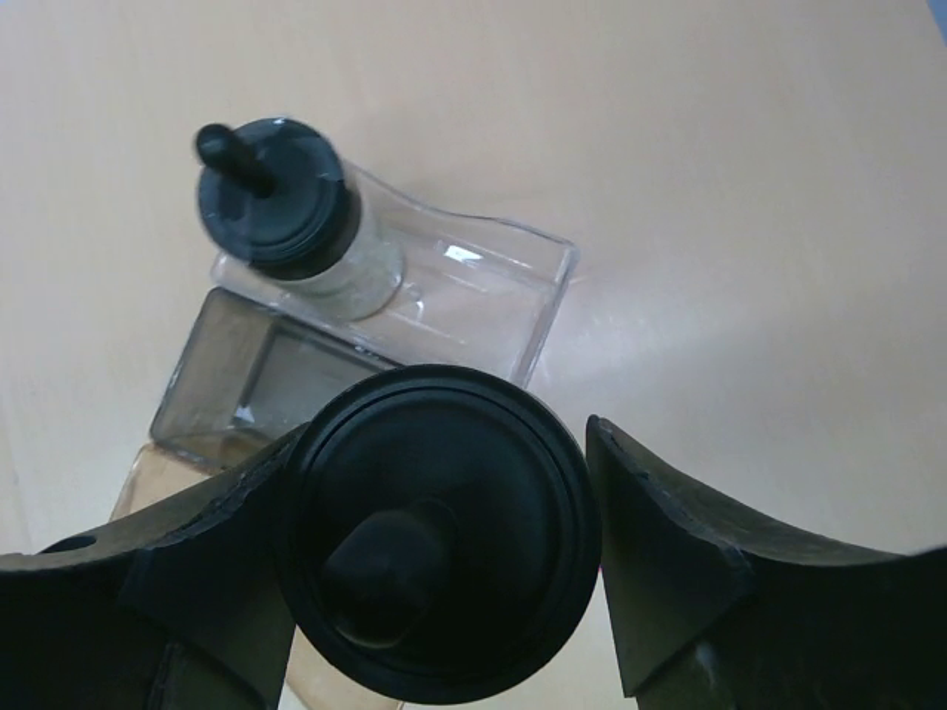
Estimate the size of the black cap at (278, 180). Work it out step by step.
Real size ≈ 6.4 cm
Endpoints: (275, 118), (283, 278)
Apparent size = √((283 - 275)² + (278 - 118)²) = 160 px
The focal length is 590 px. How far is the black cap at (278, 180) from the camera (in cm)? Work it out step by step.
Depth = focal length × real size / apparent size = 590 × 6.4 / 160 = 23.6 cm
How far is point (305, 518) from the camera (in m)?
0.105
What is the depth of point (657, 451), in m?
0.318
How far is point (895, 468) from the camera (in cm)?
30.8
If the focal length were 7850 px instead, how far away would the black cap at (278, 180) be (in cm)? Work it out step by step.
Depth = focal length × real size / apparent size = 7850 × 6.4 / 160 = 314.0 cm
